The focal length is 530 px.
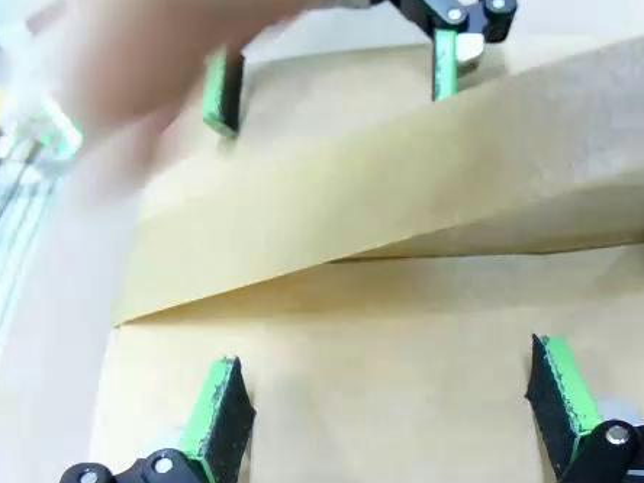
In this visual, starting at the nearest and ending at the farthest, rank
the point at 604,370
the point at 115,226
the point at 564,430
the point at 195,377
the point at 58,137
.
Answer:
the point at 564,430 → the point at 604,370 → the point at 195,377 → the point at 115,226 → the point at 58,137

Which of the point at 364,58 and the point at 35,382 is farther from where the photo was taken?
the point at 35,382

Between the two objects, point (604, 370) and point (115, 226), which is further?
point (115, 226)

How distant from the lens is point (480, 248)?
18.1 cm

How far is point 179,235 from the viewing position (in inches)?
8.02

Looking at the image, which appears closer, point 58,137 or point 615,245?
point 615,245

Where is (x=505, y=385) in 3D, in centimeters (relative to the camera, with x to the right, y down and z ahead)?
(5.4, 4.3, 14.6)

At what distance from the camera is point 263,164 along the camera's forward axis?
0.711 ft

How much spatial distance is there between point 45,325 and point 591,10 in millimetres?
529

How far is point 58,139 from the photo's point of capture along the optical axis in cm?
59.6

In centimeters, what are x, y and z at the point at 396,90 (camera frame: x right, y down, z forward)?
(3.3, -6.9, 23.3)

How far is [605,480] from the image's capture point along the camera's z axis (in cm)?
8.0

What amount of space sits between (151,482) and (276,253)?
0.324 feet

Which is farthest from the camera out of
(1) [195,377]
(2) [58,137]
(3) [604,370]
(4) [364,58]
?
(2) [58,137]

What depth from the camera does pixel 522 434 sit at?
0.129 meters

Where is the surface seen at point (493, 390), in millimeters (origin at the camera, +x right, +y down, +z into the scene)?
(50, 44, 146)

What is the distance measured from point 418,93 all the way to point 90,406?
0.830ft

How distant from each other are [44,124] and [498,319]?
596 millimetres

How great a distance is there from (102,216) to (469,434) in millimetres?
318

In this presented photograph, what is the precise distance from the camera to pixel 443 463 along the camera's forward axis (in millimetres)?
136

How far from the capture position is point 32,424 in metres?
0.288

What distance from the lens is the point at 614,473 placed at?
0.082 m

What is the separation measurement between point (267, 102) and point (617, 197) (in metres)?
0.159
